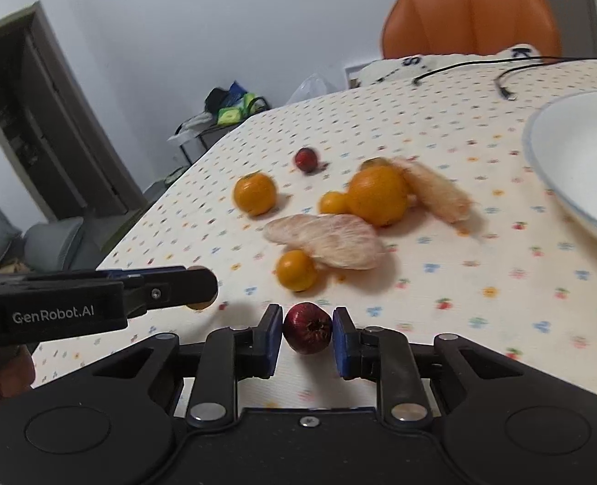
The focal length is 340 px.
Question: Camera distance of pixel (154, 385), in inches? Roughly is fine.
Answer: 3

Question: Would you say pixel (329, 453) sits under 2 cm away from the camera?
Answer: Nope.

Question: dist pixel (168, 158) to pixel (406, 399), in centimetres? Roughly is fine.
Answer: 279

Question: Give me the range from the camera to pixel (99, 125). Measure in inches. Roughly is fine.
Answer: 91

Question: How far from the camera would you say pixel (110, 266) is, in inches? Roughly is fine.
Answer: 14

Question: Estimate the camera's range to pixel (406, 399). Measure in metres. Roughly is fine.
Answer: 0.06

